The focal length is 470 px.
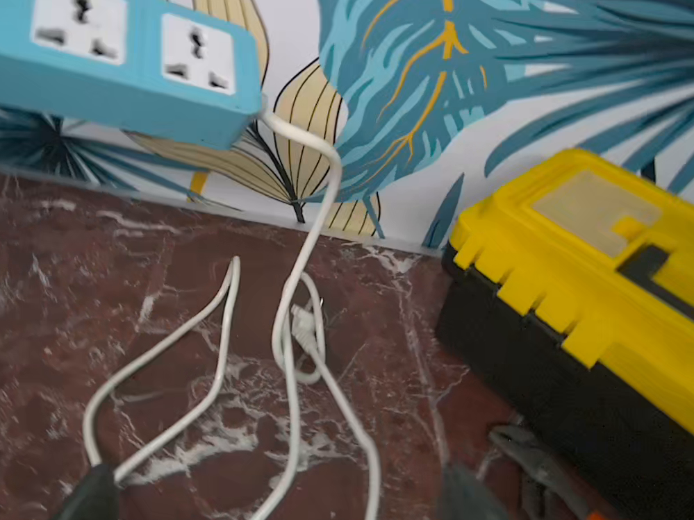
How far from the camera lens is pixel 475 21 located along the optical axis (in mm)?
476

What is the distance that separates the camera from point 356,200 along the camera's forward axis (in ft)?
2.048

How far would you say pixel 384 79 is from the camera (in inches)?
20.43

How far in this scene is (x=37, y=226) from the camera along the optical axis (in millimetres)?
555

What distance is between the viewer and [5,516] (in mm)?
352

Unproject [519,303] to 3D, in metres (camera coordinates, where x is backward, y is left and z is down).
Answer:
(-0.397, -0.130, 0.029)

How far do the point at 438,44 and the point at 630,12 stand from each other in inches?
6.67

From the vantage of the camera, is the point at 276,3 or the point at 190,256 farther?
the point at 190,256

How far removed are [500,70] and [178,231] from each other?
0.414 m

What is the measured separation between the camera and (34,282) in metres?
0.496

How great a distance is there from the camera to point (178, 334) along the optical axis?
1.574ft

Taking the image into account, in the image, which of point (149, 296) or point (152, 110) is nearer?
point (152, 110)

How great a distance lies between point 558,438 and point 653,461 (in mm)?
79

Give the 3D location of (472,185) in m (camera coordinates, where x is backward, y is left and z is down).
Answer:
(-0.596, -0.147, -0.088)

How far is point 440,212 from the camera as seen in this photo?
62.6cm

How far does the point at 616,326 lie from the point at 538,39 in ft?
0.904

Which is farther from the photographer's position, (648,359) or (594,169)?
(594,169)
